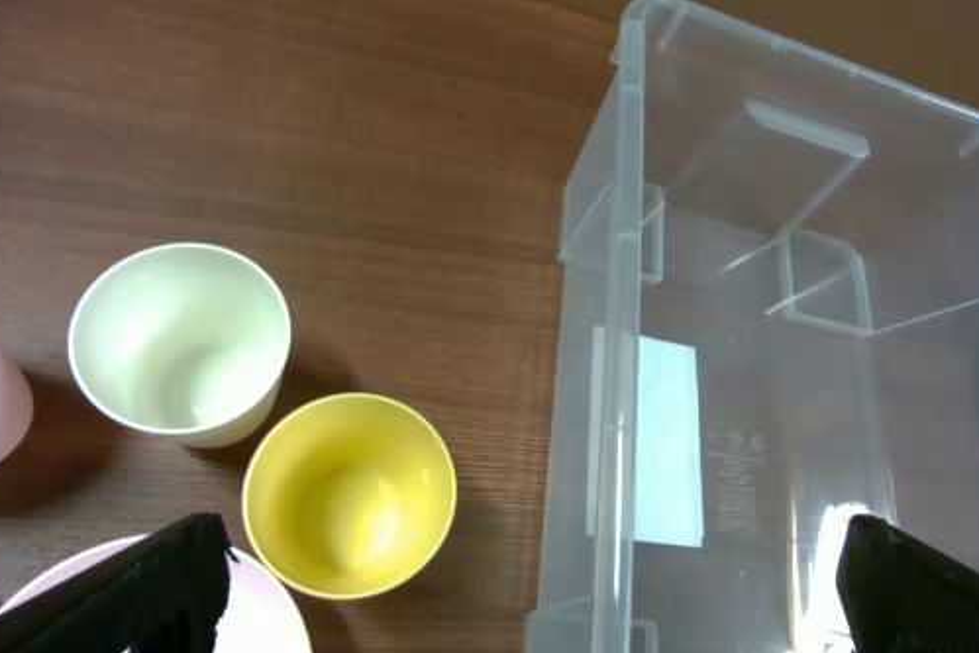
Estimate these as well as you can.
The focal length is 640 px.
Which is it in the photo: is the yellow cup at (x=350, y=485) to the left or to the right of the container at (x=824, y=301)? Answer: left
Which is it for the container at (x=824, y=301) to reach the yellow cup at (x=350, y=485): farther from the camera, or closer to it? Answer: closer
